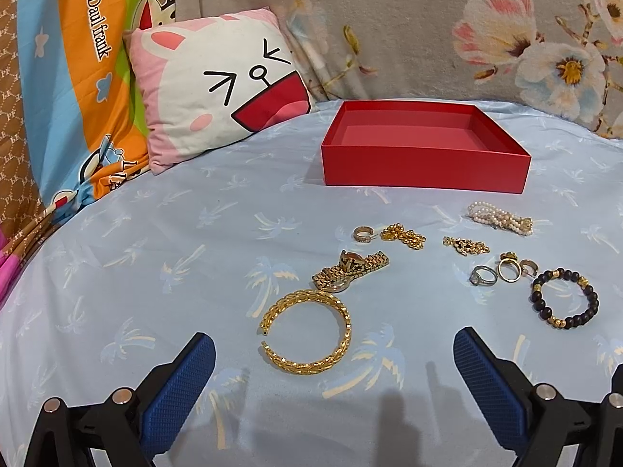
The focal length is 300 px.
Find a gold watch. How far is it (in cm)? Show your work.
Position in the image: (349, 271)
Opposite edges: (341, 253), (355, 279)
Size in the image = √((355 − 341)² + (279 − 253)²) = 30 px
Physical size ≈ 2.1 cm
Depth = focal length × physical size / size in the image = 300 × 2.1 / 30 = 21.0 cm
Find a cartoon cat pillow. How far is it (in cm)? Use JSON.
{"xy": [217, 84], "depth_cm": 44.3}
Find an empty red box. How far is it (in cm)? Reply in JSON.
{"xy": [426, 168], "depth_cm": 30.1}
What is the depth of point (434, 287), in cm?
19.8
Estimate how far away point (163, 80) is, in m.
0.407
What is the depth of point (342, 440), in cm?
12.2
